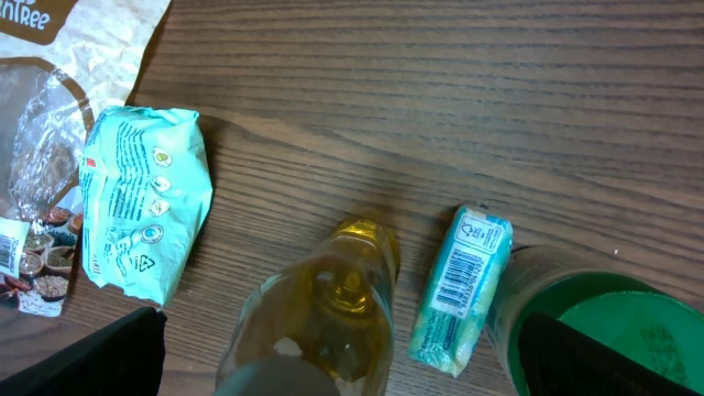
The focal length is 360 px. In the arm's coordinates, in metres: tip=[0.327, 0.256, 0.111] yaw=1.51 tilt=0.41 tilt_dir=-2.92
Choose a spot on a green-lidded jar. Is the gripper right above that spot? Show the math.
Green-lidded jar: pixel (556, 284)
Where the gripper would land: (373, 247)
Gap right in the image ≈ 0.074 m
Gap up in the image ≈ 0.000 m
Image right, in the arm's axes = (cos(yaw), sin(yaw)) = (cos(1.51), sin(1.51)) = (0.061, 0.998)
Image up, in the arm's axes = (-sin(yaw), cos(yaw)) = (-0.998, 0.061)
Move = gap right × image right + gap up × image up = 0.074 × (0.061, 0.998) + 0.000 × (-0.998, 0.061) = (0.005, 0.074) m
Target = tip + move = (0.327, 0.256) + (0.005, 0.074) = (0.332, 0.330) m
Distance to move = √(0.005² + 0.074²) = 0.074 m
Lined up (within 0.02 m)? 0.074 ≥ 0.02, so no
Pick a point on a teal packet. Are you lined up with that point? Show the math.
Teal packet: pixel (475, 249)
Where the gripper would land: (373, 247)
Gap right in the image ≈ 0.047 m
Gap up in the image ≈ 0.010 m
Image right, in the arm's axes = (cos(yaw), sin(yaw)) = (cos(1.51), sin(1.51)) = (0.061, 0.998)
Image up, in the arm's axes = (-sin(yaw), cos(yaw)) = (-0.998, 0.061)
Move = gap right × image right + gap up × image up = 0.047 × (0.061, 0.998) + 0.010 × (-0.998, 0.061) = (-0.007, 0.048) m
Target = tip + move = (0.327, 0.256) + (-0.007, 0.048) = (0.320, 0.304) m
Distance to move = √((-0.007)² + 0.048²) = 0.049 m
Lined up (within 0.02 m)? 0.049 ≥ 0.02, so no
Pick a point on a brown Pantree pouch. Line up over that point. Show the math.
Brown Pantree pouch: pixel (74, 42)
Where the gripper would land: (373, 247)
Gap right in the image ≈ -0.176 m
Gap up in the image ≈ 0.121 m
Image right, in the arm's axes = (cos(yaw), sin(yaw)) = (cos(1.51), sin(1.51)) = (0.061, 0.998)
Image up, in the arm's axes = (-sin(yaw), cos(yaw)) = (-0.998, 0.061)
Move = gap right × image right + gap up × image up = -0.176 × (0.061, 0.998) + 0.121 × (-0.998, 0.061) = (-0.131, -0.168) m
Target = tip + move = (0.327, 0.256) + (-0.131, -0.168) = (0.196, 0.088) m
Distance to move = √((-0.131)² + (-0.168)²) = 0.213 m
Lined up to begin with (within 0.02 m)? 0.213 ≥ 0.02, so no
